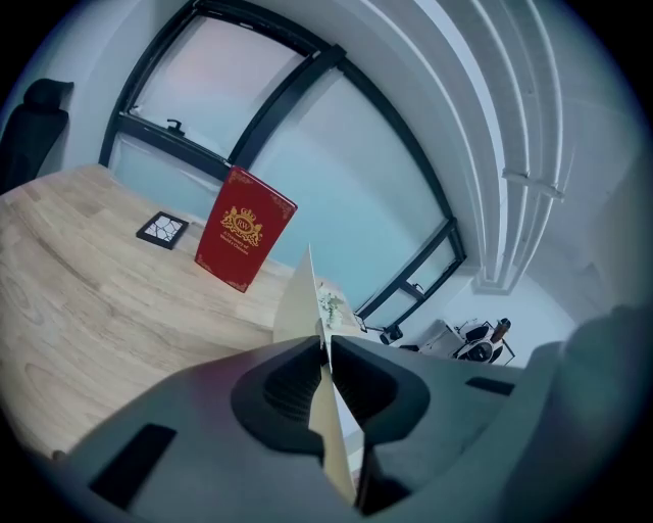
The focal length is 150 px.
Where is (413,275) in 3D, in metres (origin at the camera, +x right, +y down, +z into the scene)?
(1.060, 0.160, 1.677)

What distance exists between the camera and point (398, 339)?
208.6cm

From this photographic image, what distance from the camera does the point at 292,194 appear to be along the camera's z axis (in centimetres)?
87.1

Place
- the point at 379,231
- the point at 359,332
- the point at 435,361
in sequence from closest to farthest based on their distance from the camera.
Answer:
the point at 435,361
the point at 359,332
the point at 379,231

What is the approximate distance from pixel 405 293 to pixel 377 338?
76.7 centimetres

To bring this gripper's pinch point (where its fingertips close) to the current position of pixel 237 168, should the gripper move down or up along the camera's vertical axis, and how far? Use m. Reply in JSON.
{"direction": "up", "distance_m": 0.252}

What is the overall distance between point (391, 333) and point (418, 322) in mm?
457

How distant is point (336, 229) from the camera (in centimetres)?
108.0

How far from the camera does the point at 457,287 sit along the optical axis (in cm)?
172.5

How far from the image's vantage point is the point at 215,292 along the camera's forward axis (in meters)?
0.333

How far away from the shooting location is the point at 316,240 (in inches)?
42.91

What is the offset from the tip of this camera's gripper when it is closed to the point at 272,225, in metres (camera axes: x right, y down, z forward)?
(-0.120, -0.133, 0.213)

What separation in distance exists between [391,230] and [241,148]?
1188 millimetres

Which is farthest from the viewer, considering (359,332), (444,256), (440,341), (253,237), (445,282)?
(440,341)

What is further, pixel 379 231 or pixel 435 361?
pixel 379 231

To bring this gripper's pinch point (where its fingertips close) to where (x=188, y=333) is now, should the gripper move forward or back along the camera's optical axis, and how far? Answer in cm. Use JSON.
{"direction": "forward", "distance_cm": 11.0}

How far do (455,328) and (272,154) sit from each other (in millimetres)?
3505

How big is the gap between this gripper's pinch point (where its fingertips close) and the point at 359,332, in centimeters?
56.7

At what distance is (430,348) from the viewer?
2.175 meters

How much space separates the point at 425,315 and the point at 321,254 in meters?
1.897

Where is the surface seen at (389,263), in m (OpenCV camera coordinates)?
(0.635, 0.012, 1.439)

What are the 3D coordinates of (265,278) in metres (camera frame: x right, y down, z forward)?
(-0.198, 0.056, 0.505)

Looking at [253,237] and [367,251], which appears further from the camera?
[367,251]

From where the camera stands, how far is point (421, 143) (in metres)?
0.796

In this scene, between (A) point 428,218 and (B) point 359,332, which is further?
(A) point 428,218

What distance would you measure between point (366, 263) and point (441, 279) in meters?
1.428

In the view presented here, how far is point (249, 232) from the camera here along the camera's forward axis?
32.8cm
